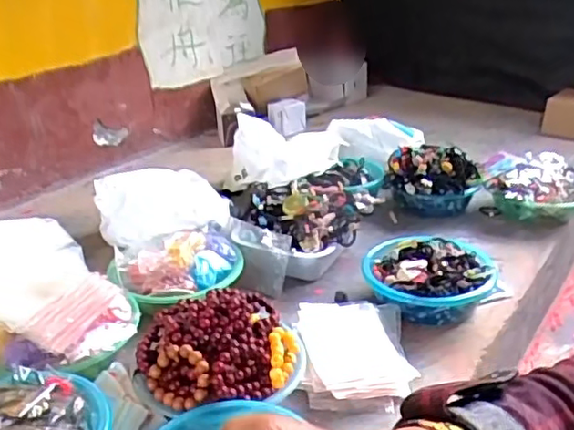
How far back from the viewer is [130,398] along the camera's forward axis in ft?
2.71

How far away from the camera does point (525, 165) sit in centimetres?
139.5

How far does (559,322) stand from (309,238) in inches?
25.07

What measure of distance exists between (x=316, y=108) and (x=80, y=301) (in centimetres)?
148.5

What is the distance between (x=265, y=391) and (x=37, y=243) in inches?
26.46

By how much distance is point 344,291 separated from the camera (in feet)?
3.68

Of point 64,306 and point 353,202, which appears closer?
point 64,306

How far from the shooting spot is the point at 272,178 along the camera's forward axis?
151.0 centimetres

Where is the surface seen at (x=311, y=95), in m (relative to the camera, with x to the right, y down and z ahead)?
(0.086, -0.424, 2.169)

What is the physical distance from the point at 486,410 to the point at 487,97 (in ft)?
7.29

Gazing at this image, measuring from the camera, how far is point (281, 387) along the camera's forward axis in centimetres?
81.1

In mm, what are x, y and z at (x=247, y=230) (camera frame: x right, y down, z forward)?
(-77, 29, 1195)

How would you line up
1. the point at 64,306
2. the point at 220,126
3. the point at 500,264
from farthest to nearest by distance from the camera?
the point at 220,126, the point at 500,264, the point at 64,306

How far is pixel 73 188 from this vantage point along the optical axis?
5.609 ft

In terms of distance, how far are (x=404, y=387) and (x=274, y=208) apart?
48.2cm

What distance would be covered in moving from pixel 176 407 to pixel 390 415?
0.30m

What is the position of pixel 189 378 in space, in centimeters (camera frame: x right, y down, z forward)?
(-12.7, 21.3, 79.6)

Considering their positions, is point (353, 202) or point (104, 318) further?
point (353, 202)

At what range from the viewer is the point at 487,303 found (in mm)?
1073

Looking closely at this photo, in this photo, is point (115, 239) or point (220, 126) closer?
point (115, 239)

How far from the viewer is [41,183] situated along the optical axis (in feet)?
5.40

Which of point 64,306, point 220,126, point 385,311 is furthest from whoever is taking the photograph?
point 220,126

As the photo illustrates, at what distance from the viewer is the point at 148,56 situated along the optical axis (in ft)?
6.44
